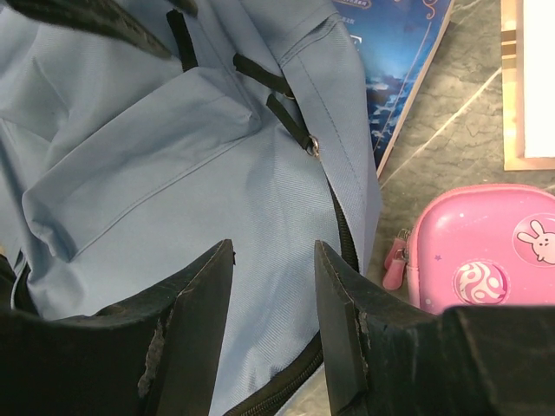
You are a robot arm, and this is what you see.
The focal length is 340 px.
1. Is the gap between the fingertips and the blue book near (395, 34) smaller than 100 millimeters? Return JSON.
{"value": false}
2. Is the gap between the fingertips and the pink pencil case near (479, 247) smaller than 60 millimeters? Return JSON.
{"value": false}
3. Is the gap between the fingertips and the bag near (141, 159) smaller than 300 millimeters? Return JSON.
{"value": true}
